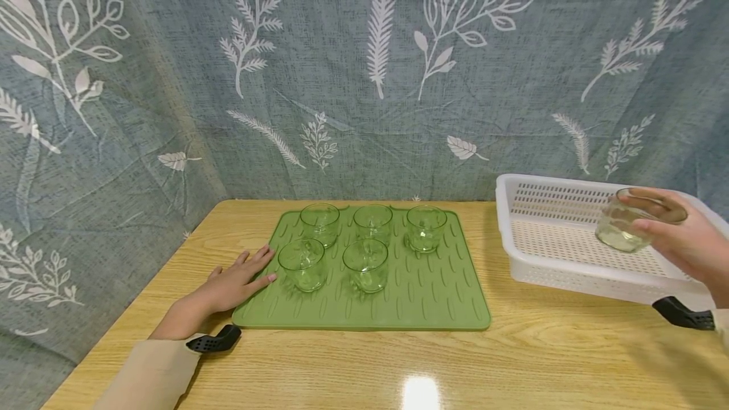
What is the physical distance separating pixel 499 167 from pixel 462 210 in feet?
0.440

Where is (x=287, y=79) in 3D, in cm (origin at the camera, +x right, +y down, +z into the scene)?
(-16.3, -25.1, 51.2)

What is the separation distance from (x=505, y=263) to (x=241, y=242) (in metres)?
0.531

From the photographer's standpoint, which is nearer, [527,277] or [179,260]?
[527,277]

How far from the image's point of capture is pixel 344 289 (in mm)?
481

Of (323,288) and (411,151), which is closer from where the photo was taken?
(323,288)

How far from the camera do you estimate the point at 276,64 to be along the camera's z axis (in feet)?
1.633

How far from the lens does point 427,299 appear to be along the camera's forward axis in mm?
464

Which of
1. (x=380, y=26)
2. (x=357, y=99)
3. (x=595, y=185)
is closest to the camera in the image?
(x=380, y=26)

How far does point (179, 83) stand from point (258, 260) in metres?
0.396

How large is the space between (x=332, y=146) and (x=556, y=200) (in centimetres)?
49.6

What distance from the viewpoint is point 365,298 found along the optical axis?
0.467 m

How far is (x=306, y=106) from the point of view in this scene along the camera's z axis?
0.542m

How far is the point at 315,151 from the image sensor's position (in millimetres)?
608

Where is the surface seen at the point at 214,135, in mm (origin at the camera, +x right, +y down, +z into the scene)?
(-345, -161, 596)

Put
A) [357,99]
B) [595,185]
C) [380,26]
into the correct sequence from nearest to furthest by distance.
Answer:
[380,26], [357,99], [595,185]

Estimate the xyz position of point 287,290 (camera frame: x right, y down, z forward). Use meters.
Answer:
(-0.152, 0.163, 0.480)

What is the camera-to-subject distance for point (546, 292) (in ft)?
1.574

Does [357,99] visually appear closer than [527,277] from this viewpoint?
No

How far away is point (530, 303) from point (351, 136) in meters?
0.470

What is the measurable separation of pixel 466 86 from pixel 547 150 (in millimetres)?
242

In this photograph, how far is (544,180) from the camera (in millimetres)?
597

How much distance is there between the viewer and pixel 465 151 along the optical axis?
23.60 inches
